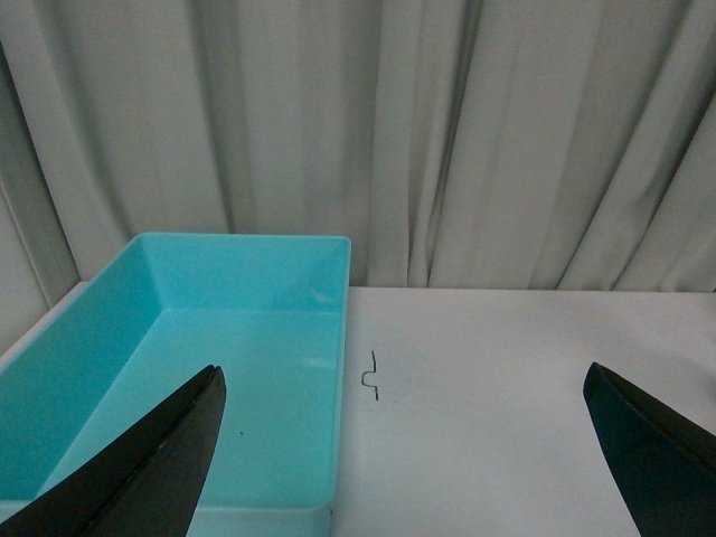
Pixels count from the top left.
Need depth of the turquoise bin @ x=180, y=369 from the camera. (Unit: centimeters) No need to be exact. Estimated at 46 centimeters.
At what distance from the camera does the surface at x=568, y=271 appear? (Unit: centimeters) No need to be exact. The depth is 60 centimeters.
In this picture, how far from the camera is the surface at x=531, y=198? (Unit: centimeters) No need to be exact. It's about 52 centimeters away.
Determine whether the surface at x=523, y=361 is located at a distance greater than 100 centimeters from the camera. Nope.
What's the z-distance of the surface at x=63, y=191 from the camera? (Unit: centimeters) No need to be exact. I'd say 53 centimeters.
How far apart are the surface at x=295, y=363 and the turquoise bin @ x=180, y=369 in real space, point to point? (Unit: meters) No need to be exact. Around 0.12 meters, point to point.
